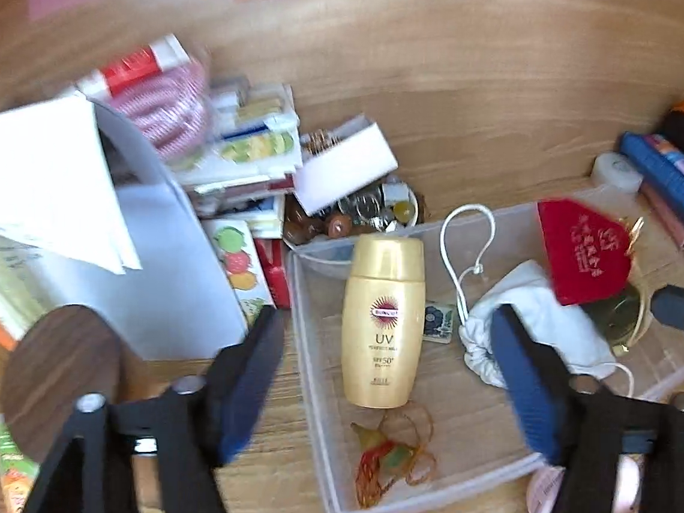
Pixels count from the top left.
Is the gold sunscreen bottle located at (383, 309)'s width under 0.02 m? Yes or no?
no

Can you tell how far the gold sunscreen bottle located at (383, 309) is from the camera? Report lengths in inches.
8

